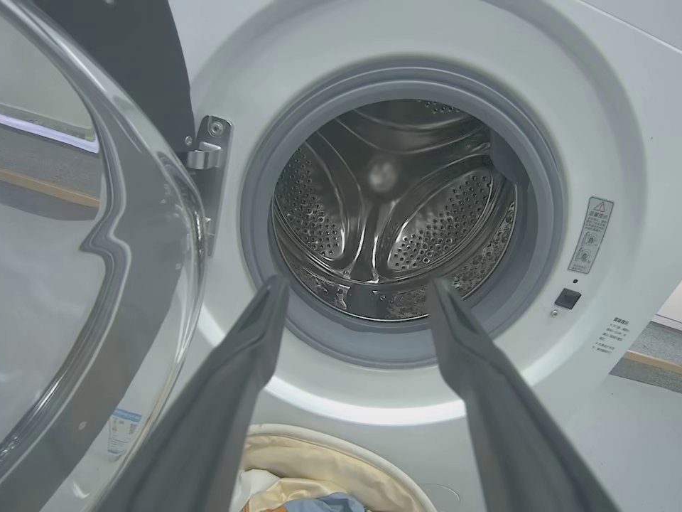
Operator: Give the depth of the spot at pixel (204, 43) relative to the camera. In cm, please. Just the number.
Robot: 27.8
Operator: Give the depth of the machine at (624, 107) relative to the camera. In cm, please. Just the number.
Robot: 27.7
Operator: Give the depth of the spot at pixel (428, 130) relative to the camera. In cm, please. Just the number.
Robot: 61.3
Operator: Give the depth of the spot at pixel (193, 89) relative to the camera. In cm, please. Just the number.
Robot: 30.0
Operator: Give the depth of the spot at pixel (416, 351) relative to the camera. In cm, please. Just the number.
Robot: 43.5
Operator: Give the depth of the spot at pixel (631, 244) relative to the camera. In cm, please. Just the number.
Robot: 33.2
